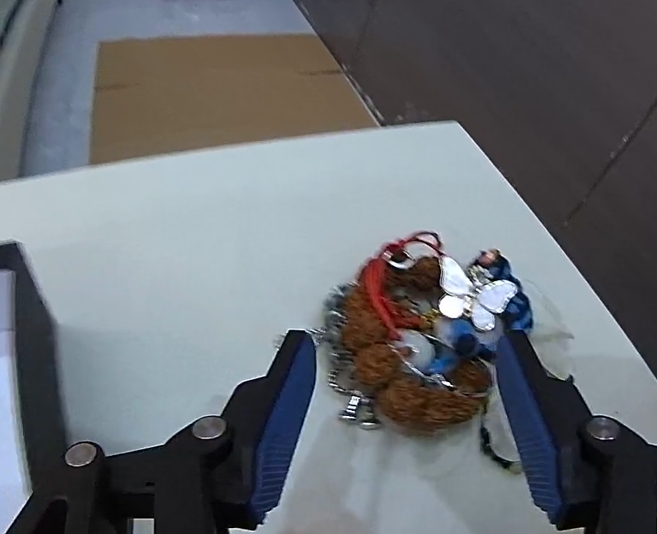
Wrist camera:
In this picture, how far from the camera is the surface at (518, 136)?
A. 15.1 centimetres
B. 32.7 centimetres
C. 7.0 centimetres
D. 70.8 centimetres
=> D
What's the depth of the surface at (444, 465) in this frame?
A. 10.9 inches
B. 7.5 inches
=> B
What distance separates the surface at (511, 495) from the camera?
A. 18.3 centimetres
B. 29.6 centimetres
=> A
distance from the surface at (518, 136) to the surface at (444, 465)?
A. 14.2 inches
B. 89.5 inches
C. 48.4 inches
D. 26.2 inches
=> D
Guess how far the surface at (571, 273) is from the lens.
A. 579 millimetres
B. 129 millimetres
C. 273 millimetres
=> C
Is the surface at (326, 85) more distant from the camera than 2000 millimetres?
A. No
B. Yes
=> A
